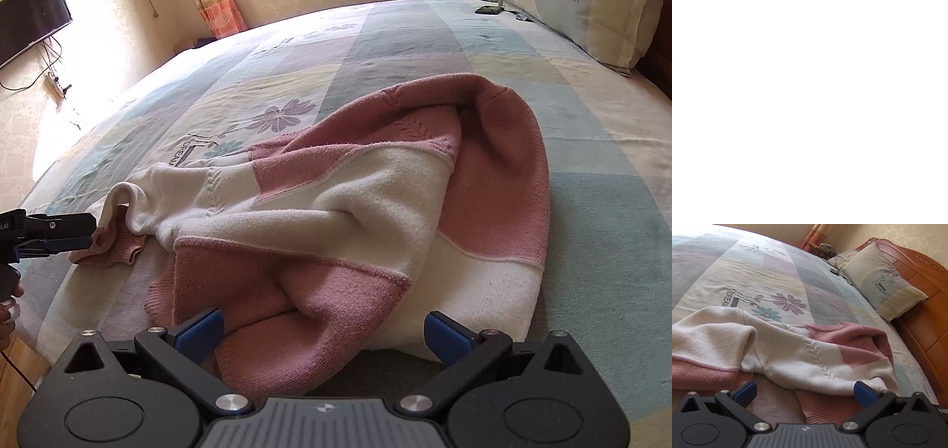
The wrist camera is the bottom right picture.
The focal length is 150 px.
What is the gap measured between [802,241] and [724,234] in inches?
68.99

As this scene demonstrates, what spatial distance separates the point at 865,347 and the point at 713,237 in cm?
94.9

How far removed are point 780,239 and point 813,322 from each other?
2.282 metres

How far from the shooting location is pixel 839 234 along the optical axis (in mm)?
2119

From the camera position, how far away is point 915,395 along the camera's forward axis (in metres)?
0.076

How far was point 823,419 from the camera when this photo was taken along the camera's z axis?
0.209 m

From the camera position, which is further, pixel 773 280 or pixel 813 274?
pixel 813 274

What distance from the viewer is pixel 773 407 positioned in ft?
0.659

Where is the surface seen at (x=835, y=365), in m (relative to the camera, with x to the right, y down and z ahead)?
(0.050, 0.057, 0.288)

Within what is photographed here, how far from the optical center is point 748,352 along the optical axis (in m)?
0.231

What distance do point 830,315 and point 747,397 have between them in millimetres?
434

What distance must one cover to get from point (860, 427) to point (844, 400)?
20.3 cm

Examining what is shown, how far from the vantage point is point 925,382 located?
608mm

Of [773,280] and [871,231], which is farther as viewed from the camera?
[871,231]

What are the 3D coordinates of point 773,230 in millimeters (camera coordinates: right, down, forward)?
(-556, -1680, 1912)

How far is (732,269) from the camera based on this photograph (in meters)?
0.409

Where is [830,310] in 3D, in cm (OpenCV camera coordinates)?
(7.6, -9.4, 54.1)

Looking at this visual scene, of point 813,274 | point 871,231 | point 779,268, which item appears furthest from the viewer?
point 871,231

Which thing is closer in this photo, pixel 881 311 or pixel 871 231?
pixel 881 311

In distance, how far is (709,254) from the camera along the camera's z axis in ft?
1.358

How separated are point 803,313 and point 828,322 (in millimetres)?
87

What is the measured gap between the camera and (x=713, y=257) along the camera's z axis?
41.1cm

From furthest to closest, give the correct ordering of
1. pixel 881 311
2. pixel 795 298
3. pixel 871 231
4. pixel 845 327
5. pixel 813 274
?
1. pixel 871 231
2. pixel 881 311
3. pixel 813 274
4. pixel 795 298
5. pixel 845 327
